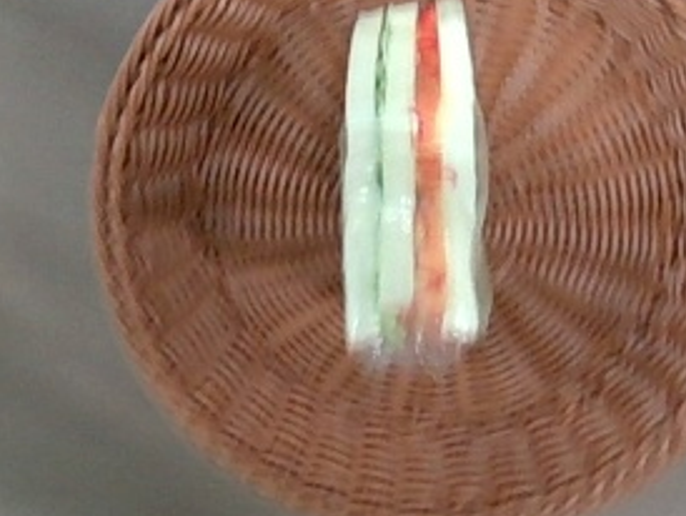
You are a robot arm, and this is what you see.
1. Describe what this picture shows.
A sandwich in clear wrapping sits in a round brown wicker basket on a grey surface.
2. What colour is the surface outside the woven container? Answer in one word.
Grey
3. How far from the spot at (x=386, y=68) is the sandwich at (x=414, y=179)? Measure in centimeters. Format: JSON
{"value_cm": 5.3}
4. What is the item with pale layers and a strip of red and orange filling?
A wrapped sandwich
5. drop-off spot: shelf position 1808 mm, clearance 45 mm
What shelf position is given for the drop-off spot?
The shelf position given is 1808 mm.
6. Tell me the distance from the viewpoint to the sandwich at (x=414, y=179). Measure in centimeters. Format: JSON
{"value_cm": 35.8}
